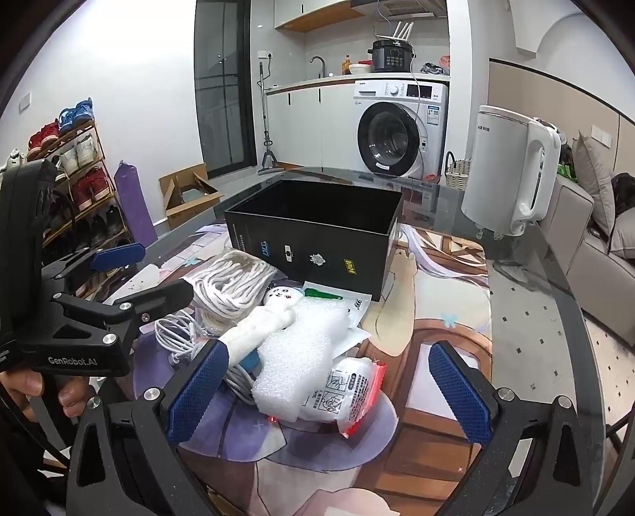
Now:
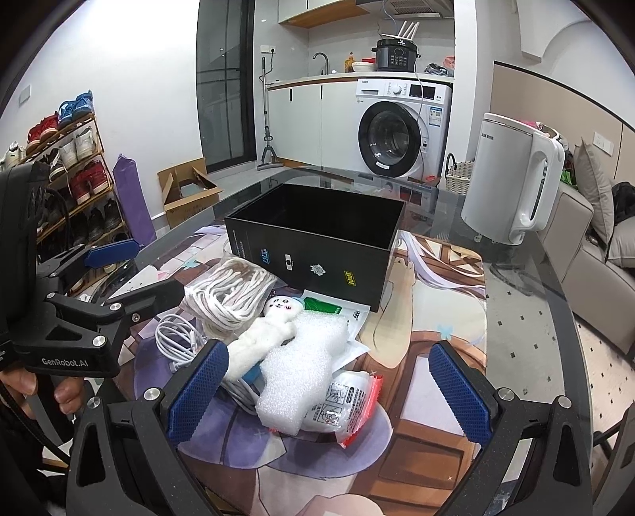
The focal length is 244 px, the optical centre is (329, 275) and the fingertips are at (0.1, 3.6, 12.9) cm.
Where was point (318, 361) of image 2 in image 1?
[317, 344]
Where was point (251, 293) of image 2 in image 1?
[250, 283]
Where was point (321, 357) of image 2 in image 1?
[320, 339]
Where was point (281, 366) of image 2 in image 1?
[279, 349]
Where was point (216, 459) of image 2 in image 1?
[213, 452]
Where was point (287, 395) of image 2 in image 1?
[284, 377]
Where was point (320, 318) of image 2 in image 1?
[320, 303]
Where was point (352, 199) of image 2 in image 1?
[351, 192]
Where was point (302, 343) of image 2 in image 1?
[301, 327]
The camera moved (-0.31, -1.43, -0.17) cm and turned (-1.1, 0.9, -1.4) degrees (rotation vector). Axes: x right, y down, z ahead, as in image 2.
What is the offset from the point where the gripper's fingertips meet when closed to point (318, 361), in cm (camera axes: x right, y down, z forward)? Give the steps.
Match in image 1: (317, 344)
Lens distortion: too large to triangulate
Depth by eye ~ 13.9 cm
Right of the camera ~ -0.7 cm
Down from the camera ~ 5.2 cm
From the fingertips = (right, down, depth) - fingertips = (-0.7, 5.2, 13.9) - (0.1, 3.6, 12.9) = (-0.8, 1.6, 1.0) cm
If I closed now, would that point be between the fingertips? maybe
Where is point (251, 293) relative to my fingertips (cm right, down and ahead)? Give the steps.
Match in image 1: (250, 283)
Lens distortion: small
Corrected for the turn = (250, 283) rotated by (1.1, -0.9, 1.4) degrees = (246, 276)
Disparity in y = 276 - 293 = -17 px
Pixels from centre = 276 - 275 = 1 px
Depth = (focal length * move down - pixels from centre * move ahead) / disparity = (244 * (-1.43) - 1 * (-0.17)) / (-17) = (-348.92 - (-0.17)) / (-17) = -348.75 / (-17) = 20.5 cm
Right of the camera ~ -6.8 cm
Down from the camera ~ 1.6 cm
From the fingertips = (right, down, depth) - fingertips = (-6.8, 1.6, 20.5) - (0.1, 3.6, 12.9) = (-6.9, -2.0, 7.6) cm
If I closed now, would that point be between the fingertips? no
